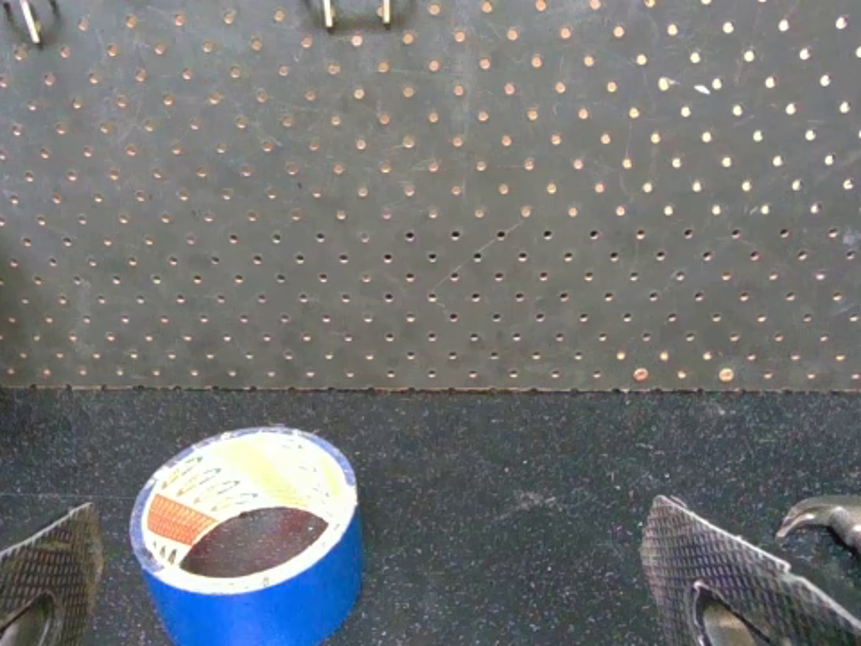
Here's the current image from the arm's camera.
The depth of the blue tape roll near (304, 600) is 21.7 centimeters.
